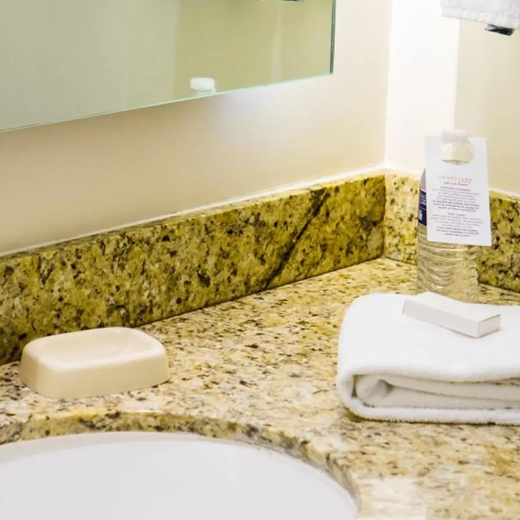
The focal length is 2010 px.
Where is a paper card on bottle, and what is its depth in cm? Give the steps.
Location: (458, 196)
Edge pixels: (440, 136), (465, 244)
Span in the image = √((465 - 440)² + (244 - 136)²) = 111 px
Actual span ≈ 12.5 cm
Distance = focal length · actual span / span in the image = 2010 · 12.5 / 111 = 226.4 cm
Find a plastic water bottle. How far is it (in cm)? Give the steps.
Location: (445, 255)
Edge pixels: (446, 295), (447, 130)
Span in the image = √((447 - 446)² + (295 - 130)²) = 165 px
Actual span ≈ 19.0 cm
Distance = focal length · actual span / span in the image = 2010 · 19.0 / 165 = 231.5 cm
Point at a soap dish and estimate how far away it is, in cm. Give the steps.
Location: (94, 363)
Edge pixels: (21, 367), (167, 358)
Span in the image = √((167 - 21)² + (367 - 358)²) = 146 px
Actual span ≈ 14.9 cm
Distance = focal length · actual span / span in the image = 2010 · 14.9 / 146 = 205.1 cm
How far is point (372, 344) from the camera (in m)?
2.029
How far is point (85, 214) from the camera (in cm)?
217.4
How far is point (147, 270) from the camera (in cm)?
221.2
